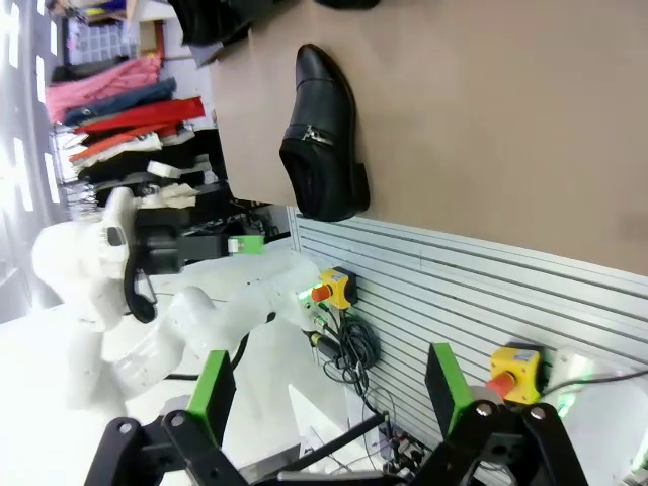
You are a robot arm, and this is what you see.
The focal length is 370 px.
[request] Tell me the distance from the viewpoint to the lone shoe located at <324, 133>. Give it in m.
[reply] About 0.478 m
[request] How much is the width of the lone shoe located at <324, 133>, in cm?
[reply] About 10.5 cm
